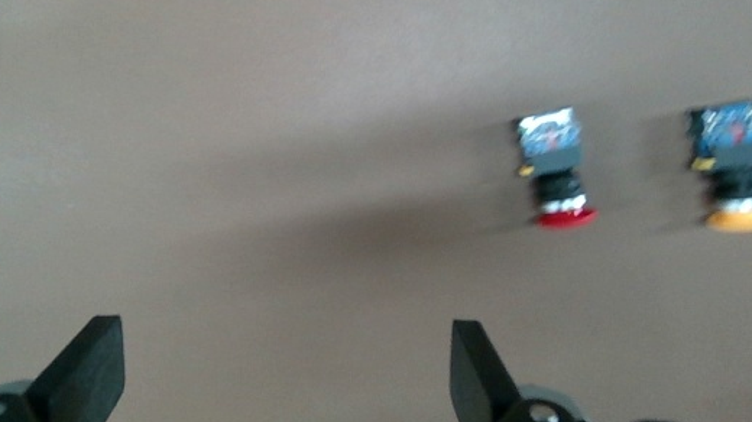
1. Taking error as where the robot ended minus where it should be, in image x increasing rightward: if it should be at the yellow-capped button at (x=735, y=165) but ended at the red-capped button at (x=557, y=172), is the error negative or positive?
negative
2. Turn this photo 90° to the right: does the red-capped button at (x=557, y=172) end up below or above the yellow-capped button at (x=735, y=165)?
above
